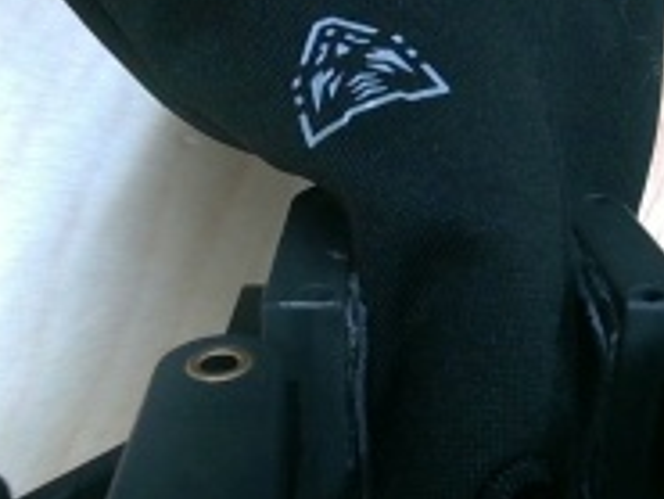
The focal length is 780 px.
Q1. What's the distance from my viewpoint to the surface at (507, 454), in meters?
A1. around 0.083 m

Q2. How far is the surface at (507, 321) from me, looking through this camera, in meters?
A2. around 0.084 m

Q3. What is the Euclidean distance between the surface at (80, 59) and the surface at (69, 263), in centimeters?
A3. around 4.8 cm

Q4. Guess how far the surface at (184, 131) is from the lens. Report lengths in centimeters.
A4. around 17.8 cm

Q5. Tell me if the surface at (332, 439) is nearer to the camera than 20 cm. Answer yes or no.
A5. yes

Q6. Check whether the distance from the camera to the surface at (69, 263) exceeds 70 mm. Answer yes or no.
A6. yes

